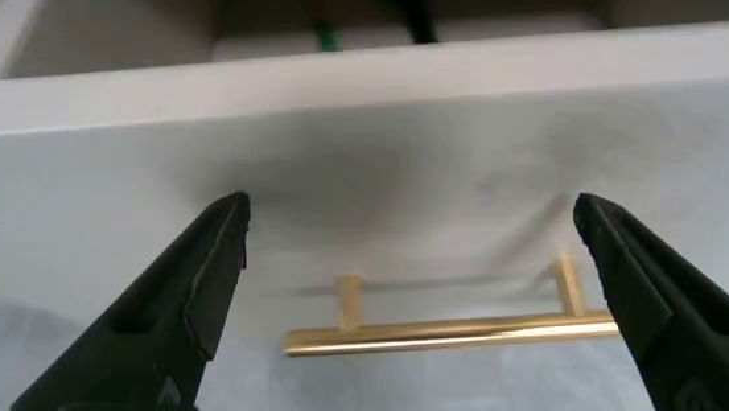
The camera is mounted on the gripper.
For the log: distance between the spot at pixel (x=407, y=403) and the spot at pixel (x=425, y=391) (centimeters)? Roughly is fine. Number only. 3
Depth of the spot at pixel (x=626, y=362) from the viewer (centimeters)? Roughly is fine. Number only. 57
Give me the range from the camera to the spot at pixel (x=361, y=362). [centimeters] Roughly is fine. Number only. 62
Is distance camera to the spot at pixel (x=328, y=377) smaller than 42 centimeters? Nope
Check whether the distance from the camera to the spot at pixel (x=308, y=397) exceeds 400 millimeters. Yep
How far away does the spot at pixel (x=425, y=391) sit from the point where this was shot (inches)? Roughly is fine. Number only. 23
